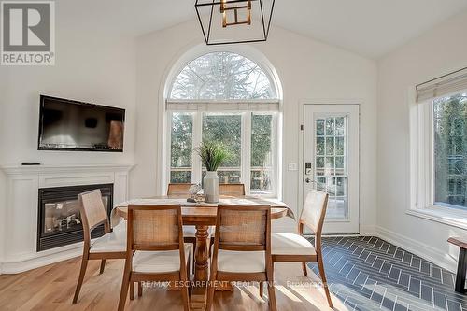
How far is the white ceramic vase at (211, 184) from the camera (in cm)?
238.5
